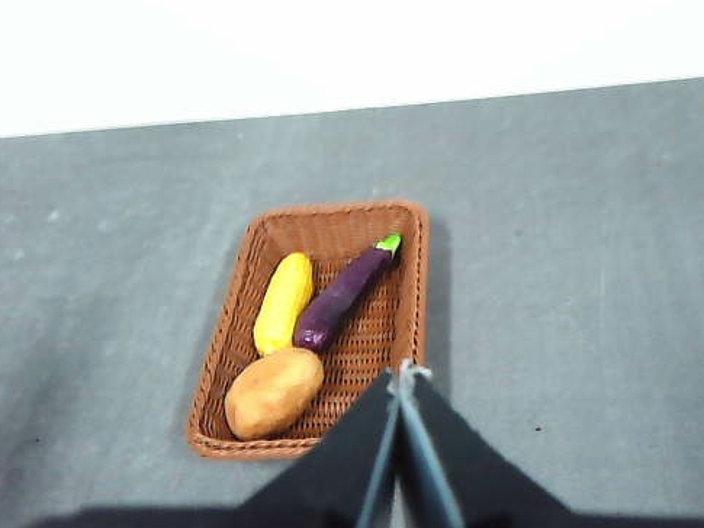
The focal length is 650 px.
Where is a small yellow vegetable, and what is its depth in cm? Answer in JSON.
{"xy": [288, 295], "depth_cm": 62.7}
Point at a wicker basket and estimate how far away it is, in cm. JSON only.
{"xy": [385, 331], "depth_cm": 63.9}
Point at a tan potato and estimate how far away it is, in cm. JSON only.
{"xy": [269, 396], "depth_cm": 53.1}
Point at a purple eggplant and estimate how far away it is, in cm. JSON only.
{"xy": [324, 316], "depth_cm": 60.0}
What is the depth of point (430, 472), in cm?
9.4
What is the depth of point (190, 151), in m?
0.895
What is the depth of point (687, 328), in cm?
61.3
